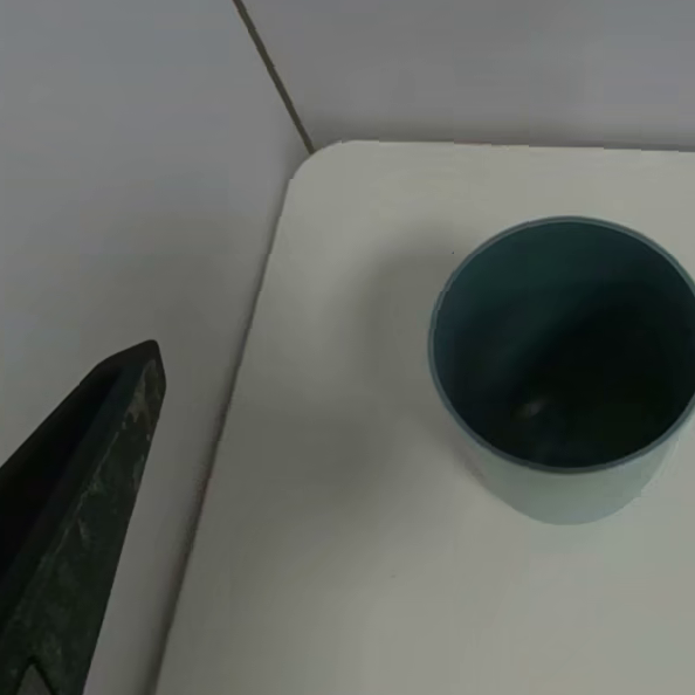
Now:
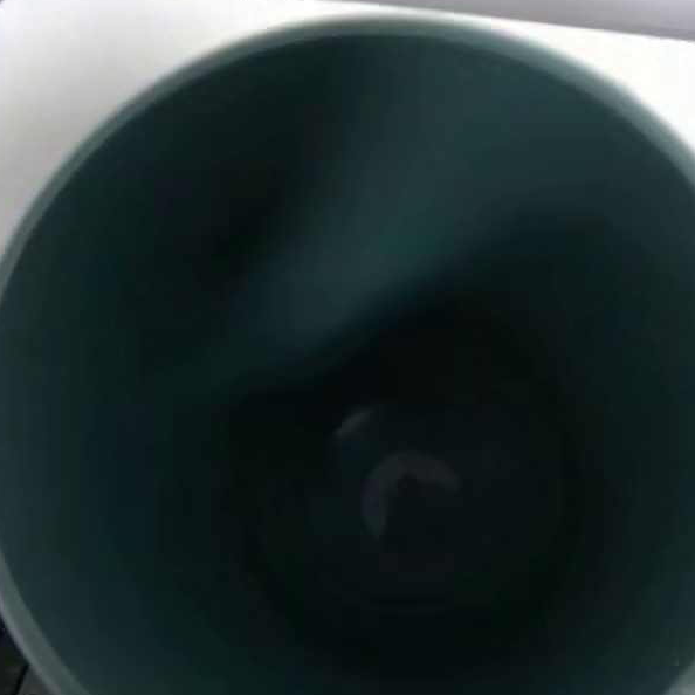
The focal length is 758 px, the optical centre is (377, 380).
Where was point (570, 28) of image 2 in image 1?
[648, 150]
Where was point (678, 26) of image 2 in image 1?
out of view
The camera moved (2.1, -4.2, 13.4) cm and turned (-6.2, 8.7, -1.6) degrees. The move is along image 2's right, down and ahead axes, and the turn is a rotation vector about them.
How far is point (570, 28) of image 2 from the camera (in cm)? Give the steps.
Match in image 1: (648, 150)
Lens distortion: small
With the camera's turn undone = (648, 150) rotated by (6.2, -8.7, 1.6) degrees = (539, 75)
Shift in y = 75 - 28 = 47 px
Pixels from centre = 75 - 380 = -305 px
Depth = (focal length · move down - pixels from centre · move ahead) / shift = (758 · (-4.2) - (-305) · 13.4) / 47 = (-3183.6 - (-4087)) / 47 = 903.4 / 47 = 19.2 cm
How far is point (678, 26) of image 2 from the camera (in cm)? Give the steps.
Match in image 1: out of view, so can't triangulate
Depth by eye ≈ 19.4 cm
